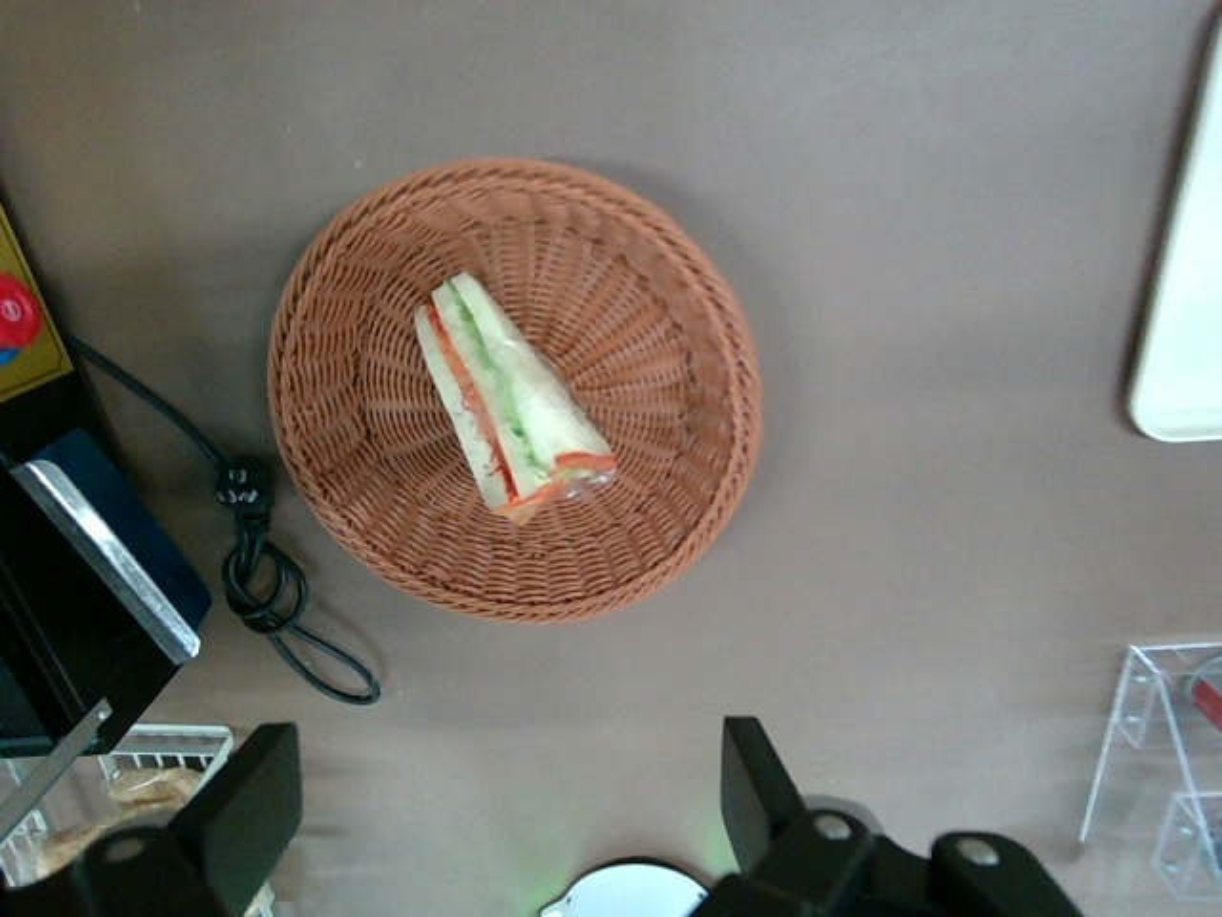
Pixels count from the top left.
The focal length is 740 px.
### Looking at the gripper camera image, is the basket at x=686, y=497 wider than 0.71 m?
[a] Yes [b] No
b

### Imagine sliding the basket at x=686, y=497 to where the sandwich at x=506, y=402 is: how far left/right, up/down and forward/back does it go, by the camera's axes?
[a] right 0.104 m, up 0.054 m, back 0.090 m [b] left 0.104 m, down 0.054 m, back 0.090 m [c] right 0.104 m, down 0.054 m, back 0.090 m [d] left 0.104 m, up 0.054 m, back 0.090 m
d

